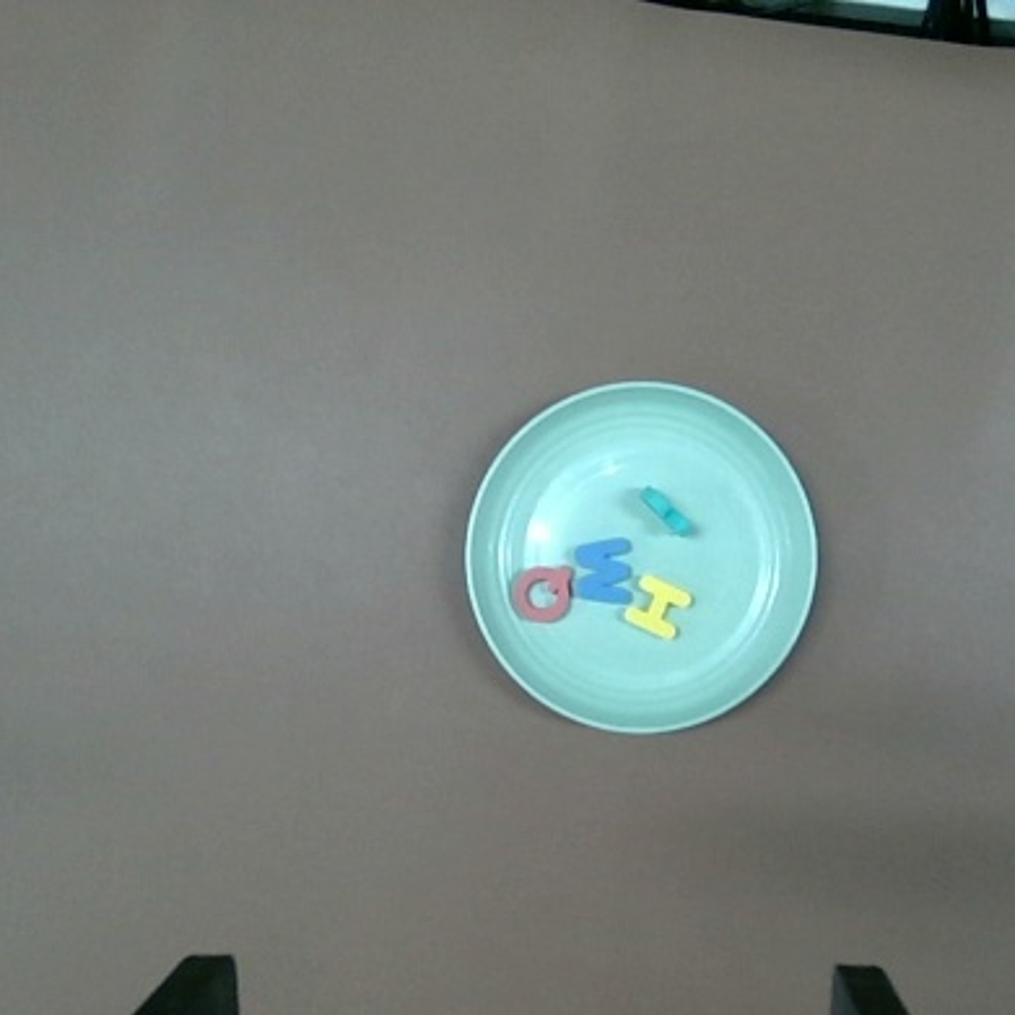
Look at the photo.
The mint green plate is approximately 200 mm in width.
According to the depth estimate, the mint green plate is 591 mm from the camera.
